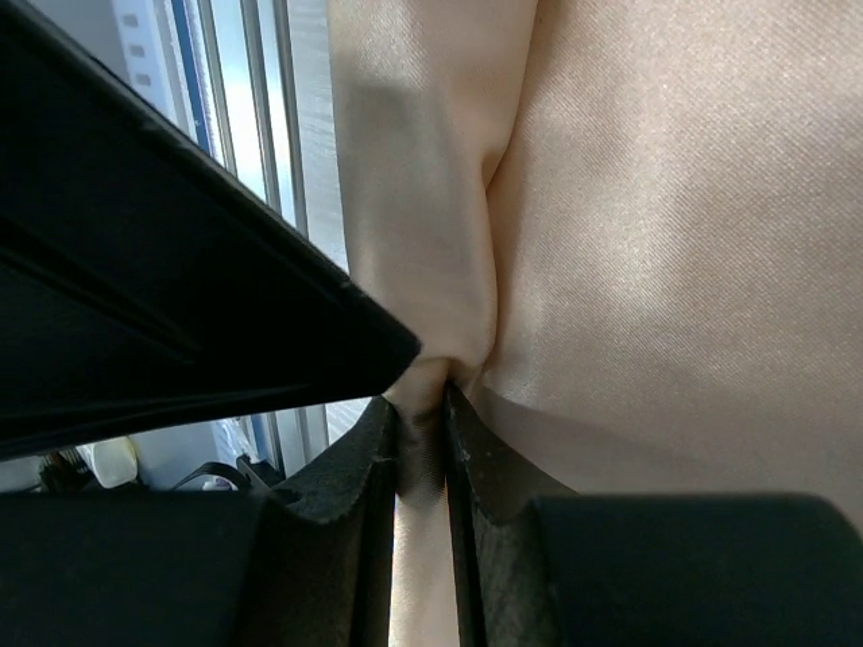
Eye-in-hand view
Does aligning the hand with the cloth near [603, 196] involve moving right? yes
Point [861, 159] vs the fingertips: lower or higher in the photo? Higher.
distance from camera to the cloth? About 10 centimetres.
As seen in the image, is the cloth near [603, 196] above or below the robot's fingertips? Above.
